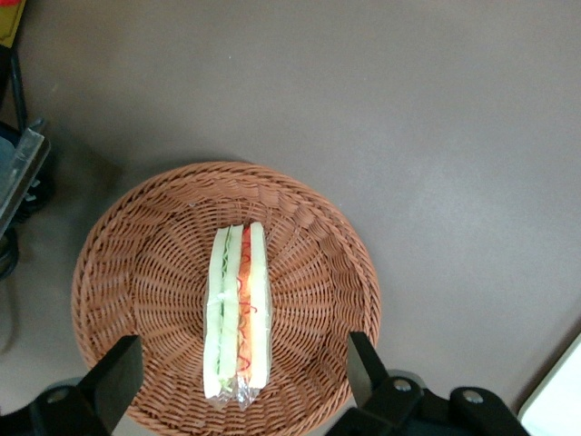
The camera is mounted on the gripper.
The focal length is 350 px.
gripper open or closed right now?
open, jaws wide apart
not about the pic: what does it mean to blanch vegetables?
boil briefly, then chill in ice water
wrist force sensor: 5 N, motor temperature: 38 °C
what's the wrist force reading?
5 N
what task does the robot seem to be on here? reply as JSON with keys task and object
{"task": "pick from or place into basket", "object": "wrapped sandwich"}
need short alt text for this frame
Wrapped sandwich in a round wicker basket
Need the farther of the sandwich located at (236,308) and the basket located at (136,263) from the camera.
the basket
